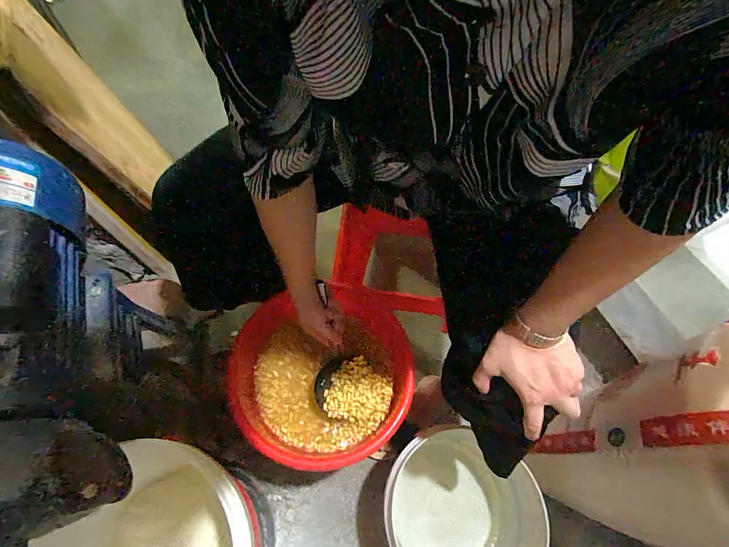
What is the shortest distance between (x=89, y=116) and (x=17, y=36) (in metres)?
0.150

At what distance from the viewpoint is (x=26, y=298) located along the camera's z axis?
1.221 ft

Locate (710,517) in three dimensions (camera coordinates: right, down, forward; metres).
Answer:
(0.415, 0.292, 0.425)

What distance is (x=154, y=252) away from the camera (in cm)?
94.3

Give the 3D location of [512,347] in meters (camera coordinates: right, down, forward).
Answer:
(0.172, 0.087, 0.413)

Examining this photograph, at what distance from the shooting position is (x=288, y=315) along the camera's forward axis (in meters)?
0.763

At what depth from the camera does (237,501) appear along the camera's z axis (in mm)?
457

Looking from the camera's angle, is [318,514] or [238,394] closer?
[238,394]

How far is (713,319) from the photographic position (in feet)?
2.859

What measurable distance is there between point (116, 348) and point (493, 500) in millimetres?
789

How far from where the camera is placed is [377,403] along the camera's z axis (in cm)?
67.0

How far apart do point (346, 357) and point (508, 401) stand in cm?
29.6

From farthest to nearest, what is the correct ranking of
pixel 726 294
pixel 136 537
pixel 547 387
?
pixel 726 294, pixel 136 537, pixel 547 387

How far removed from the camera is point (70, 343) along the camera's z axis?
405mm

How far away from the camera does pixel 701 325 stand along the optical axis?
871 millimetres

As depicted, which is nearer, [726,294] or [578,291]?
[578,291]

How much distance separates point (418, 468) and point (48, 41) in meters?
1.226

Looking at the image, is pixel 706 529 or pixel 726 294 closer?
pixel 706 529

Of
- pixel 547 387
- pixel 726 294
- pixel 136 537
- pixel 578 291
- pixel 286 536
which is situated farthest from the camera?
pixel 726 294

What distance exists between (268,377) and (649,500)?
0.643 meters

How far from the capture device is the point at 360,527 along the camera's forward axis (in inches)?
29.99

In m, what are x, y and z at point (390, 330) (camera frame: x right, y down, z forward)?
(0.051, 0.115, 0.709)

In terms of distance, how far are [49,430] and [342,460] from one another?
15.07 inches
